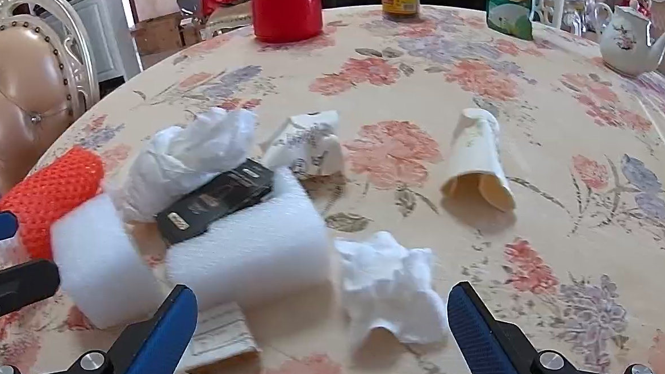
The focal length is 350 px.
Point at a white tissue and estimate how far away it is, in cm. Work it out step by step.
Position in the image: (385, 284)
Endpoints: (342, 296), (431, 283)
Apparent size = sqrt((431 - 342)^2 + (296 - 283)^2) = 90 px
Physical size ≈ 4.6 cm
Depth = focal length * physical size / apparent size = 350 * 4.6 / 90 = 17.9 cm
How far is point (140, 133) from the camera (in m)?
0.392
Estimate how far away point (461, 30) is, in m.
0.653
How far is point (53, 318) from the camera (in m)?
0.194
